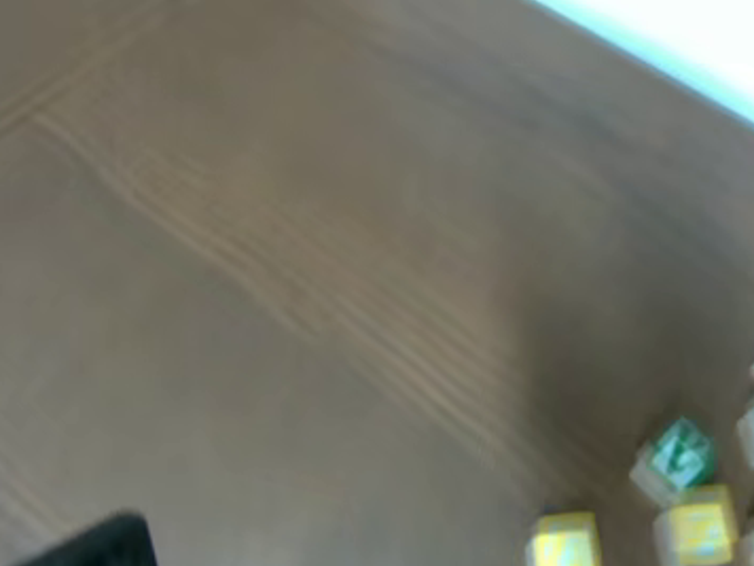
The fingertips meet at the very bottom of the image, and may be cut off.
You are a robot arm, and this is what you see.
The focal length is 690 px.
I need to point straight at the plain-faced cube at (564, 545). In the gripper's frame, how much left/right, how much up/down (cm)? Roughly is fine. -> right by 4, down by 20
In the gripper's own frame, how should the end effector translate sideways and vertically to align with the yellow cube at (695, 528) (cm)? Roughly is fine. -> right by 12, down by 20
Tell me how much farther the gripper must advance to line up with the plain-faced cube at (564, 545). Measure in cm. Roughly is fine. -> 20
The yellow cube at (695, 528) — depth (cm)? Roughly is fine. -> 37
